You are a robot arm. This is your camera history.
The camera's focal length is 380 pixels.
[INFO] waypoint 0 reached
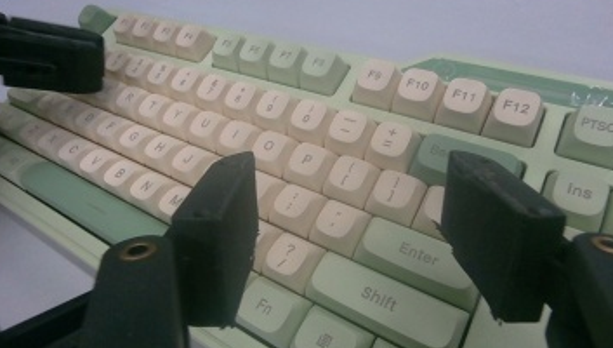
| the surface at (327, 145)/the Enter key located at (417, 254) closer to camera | the Enter key located at (417, 254) |
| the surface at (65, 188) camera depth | 0.183 m |
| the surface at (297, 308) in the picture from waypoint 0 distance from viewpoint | 0.122 m |
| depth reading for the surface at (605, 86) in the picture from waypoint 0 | 0.138 m |
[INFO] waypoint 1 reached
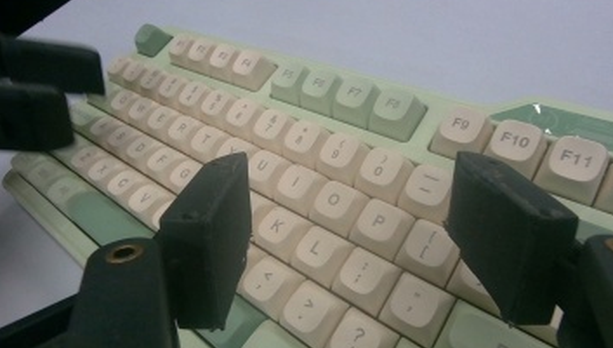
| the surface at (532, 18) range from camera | 0.213 m |
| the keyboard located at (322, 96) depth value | 0.167 m |
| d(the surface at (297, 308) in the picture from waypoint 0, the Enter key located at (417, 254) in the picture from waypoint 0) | 0.043 m |
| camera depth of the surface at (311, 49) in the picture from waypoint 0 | 0.181 m |
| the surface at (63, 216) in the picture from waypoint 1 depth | 0.190 m |
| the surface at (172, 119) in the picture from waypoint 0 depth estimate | 0.186 m |
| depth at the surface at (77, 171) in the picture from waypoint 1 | 0.202 m |
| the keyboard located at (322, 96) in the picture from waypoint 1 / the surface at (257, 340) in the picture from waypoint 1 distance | 0.101 m |
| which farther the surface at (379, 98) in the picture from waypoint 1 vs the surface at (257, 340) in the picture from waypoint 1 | the surface at (379, 98) in the picture from waypoint 1 |
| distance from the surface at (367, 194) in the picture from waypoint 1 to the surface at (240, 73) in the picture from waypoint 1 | 0.098 m |
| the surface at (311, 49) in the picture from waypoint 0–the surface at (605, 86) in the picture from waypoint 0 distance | 0.122 m |
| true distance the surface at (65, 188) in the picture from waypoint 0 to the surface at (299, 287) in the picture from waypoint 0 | 0.128 m |
